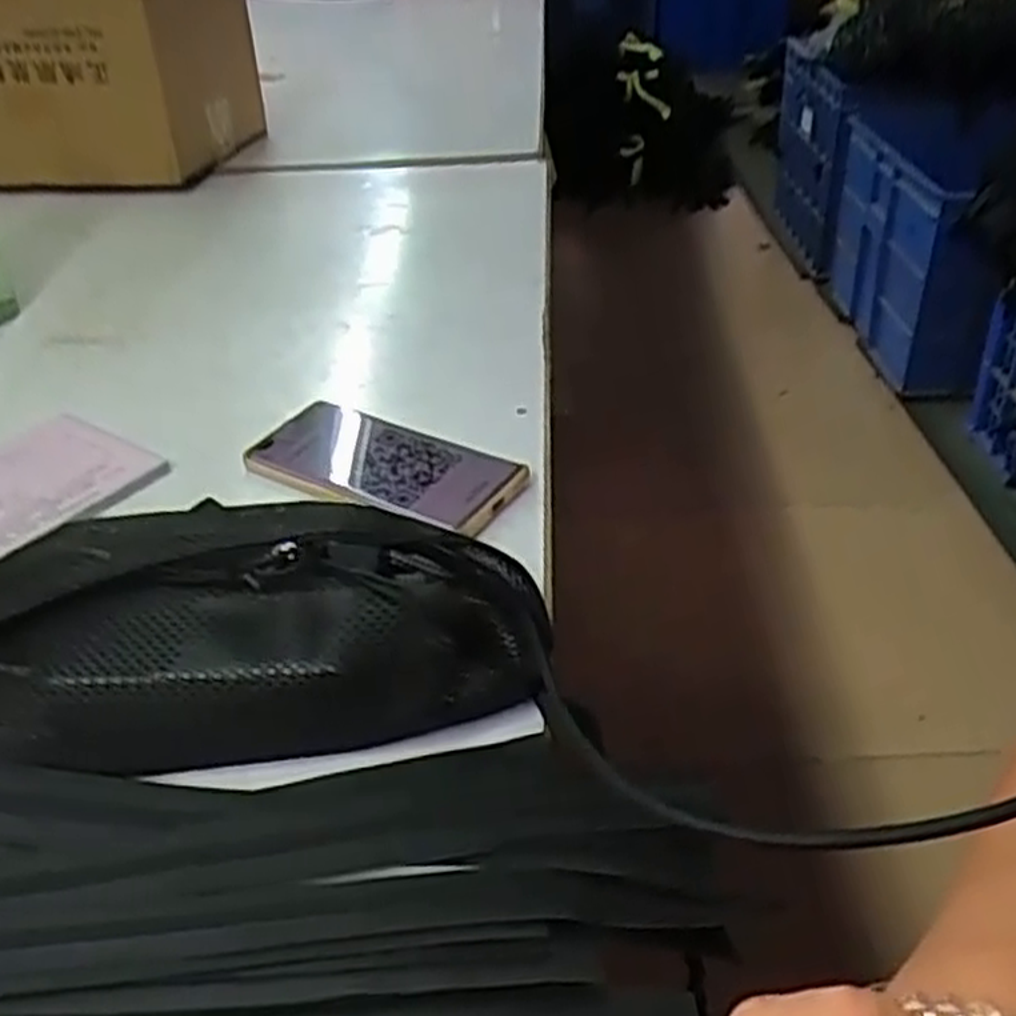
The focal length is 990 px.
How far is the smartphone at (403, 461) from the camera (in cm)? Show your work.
Edge pixels: (270, 434), (511, 503)
Physical size parallel to the image plane ~ 15.3 cm
Size in the image = sqrt((511 - 270)**2 + (503 - 434)**2) = 251 px
Depth = focal length * physical size / size in the image = 990 * 15.3 / 251 = 60.3 cm
